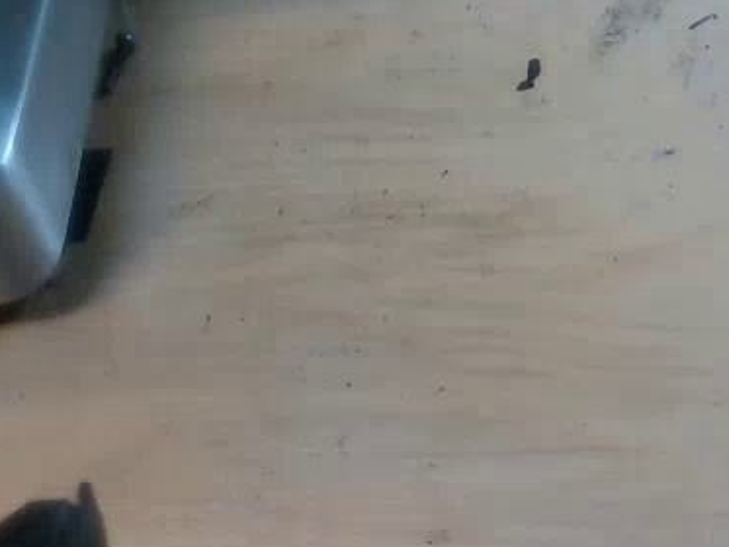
The camera is separated from the spot at pixel (6,282) by 343 mm.
The camera is separated from the spot at pixel (556,358) by 315 mm.
The camera is separated from the spot at pixel (22,499) by 328 mm.
The camera is separated from the spot at pixel (131,118) by 402 mm.
The camera is separated from the spot at pixel (335,133) by 379 mm.
The camera is separated from the spot at pixel (593,430) by 300 mm.
